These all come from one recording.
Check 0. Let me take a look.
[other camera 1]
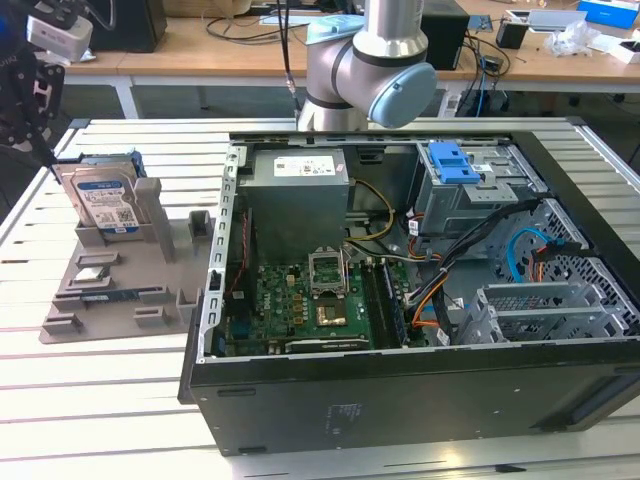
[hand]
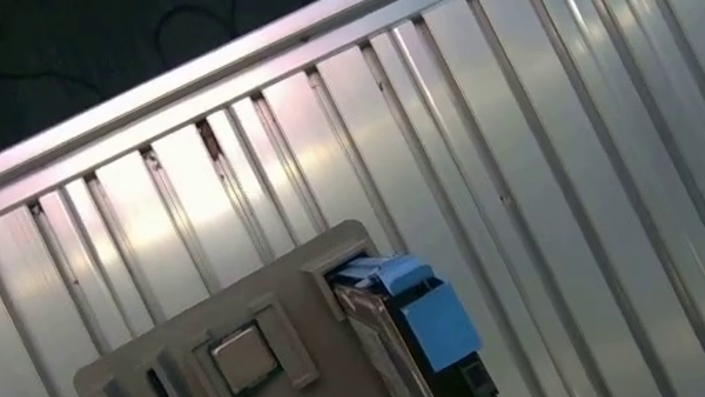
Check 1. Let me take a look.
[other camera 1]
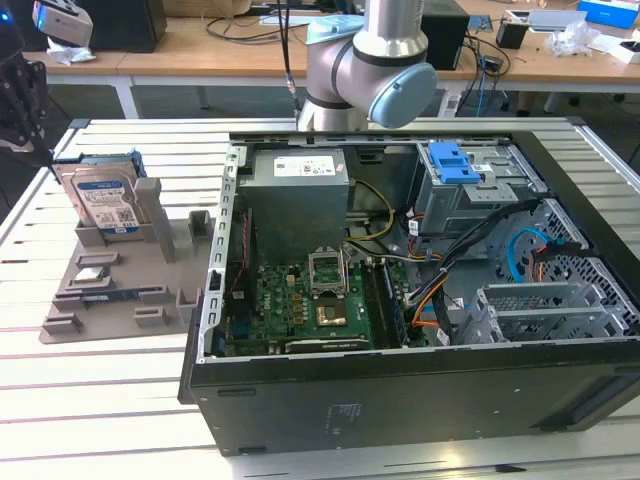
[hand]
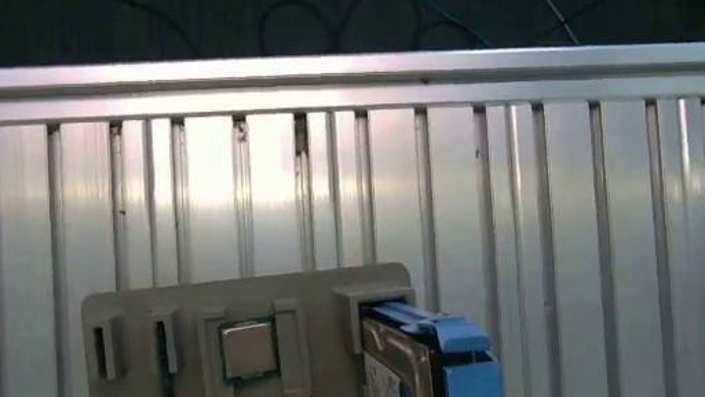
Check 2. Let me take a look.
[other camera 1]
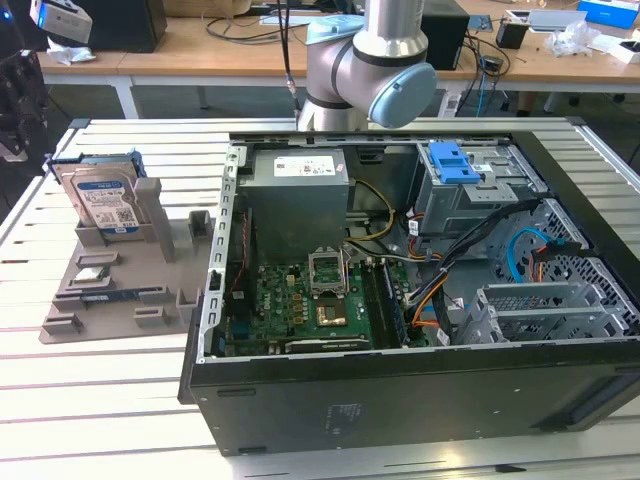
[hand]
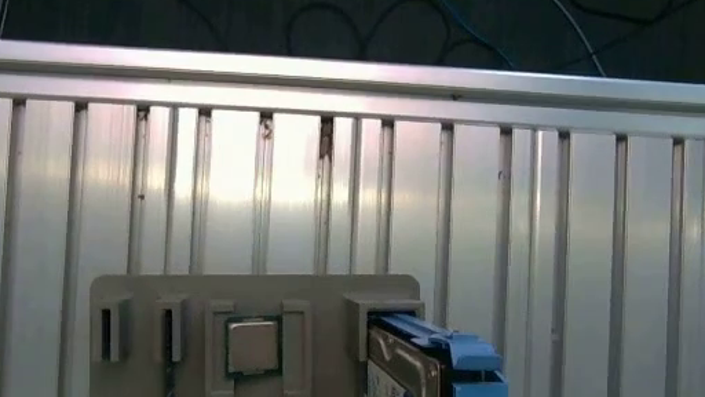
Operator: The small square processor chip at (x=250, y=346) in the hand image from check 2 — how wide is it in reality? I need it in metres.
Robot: about 0.031 m
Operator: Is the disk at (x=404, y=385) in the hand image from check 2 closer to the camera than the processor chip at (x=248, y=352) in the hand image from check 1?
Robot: yes
